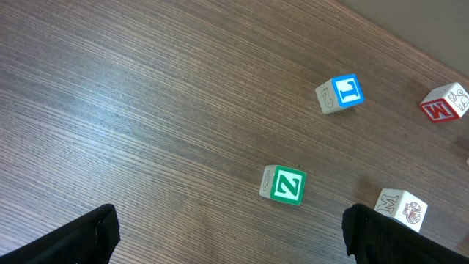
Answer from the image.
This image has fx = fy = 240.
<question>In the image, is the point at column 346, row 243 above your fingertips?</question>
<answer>No</answer>
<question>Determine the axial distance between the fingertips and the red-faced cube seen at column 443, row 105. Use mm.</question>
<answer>Roughly 183 millimeters</answer>
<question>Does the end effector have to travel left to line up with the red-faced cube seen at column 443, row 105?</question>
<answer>No</answer>
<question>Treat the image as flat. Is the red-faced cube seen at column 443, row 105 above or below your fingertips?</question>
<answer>Above</answer>
